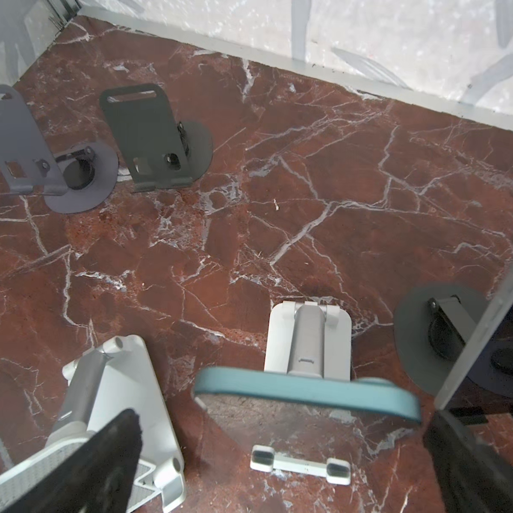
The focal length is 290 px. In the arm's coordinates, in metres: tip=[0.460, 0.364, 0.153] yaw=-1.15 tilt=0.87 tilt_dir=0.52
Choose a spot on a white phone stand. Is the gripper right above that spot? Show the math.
White phone stand: at (307, 347)
Spot straight below the gripper: (283, 423)
Offset right in the image: about 0.006 m
Offset up in the image: about 0.032 m
Image right, in the arm's axes = (cos(yaw), sin(yaw)) = (cos(-1.15), sin(-1.15)) = (0.408, -0.913)
Image up, in the arm's axes = (-sin(yaw), cos(yaw)) = (0.913, 0.408)
Move = offset right * image right + offset up * image up = 0.006 * (0.408, -0.913) + 0.032 * (0.913, 0.408) = (0.032, 0.008) m
Goal = tip + move = (0.460, 0.364) + (0.032, 0.008) = (0.492, 0.372) m
Length of the move = sqrt(0.032^2 + 0.008^2) = 0.033 m
Lined up (within 0.02 m)? 0.033 >= 0.02, so no
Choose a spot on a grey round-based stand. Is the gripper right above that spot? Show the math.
Grey round-based stand: at (416, 337)
Spot straight below the gripper: (283, 423)
Offset right in the image: about 0.090 m
Offset up in the image: about 0.047 m
Image right, in the arm's axes = (cos(yaw), sin(yaw)) = (cos(-1.15), sin(-1.15)) = (0.408, -0.913)
Image up, in the arm's axes = (-sin(yaw), cos(yaw)) = (0.913, 0.408)
Move = offset right * image right + offset up * image up = 0.090 * (0.408, -0.913) + 0.047 * (0.913, 0.408) = (0.080, -0.063) m
Goal = tip + move = (0.460, 0.364) + (0.080, -0.063) = (0.540, 0.301) m
Length of the move = sqrt(0.080^2 + (-0.063)^2) = 0.102 m
Lined up (within 0.02 m)? 0.102 >= 0.02, so no
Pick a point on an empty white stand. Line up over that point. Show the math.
Empty white stand: at (119, 400)
Spot straight below the gripper: (283, 423)
Offset right in the image: about -0.142 m
Offset up in the image: about 0.001 m
Image right, in the arm's axes = (cos(yaw), sin(yaw)) = (cos(-1.15), sin(-1.15)) = (0.408, -0.913)
Image up, in the arm's axes = (-sin(yaw), cos(yaw)) = (0.913, 0.408)
Move = offset right * image right + offset up * image up = -0.142 * (0.408, -0.913) + 0.001 * (0.913, 0.408) = (-0.057, 0.130) m
Goal = tip + move = (0.460, 0.364) + (-0.057, 0.130) = (0.403, 0.494) m
Length of the move = sqrt((-0.057)^2 + 0.130^2) = 0.142 m
Lined up before the move (within 0.02 m)? 0.142 >= 0.02, so no
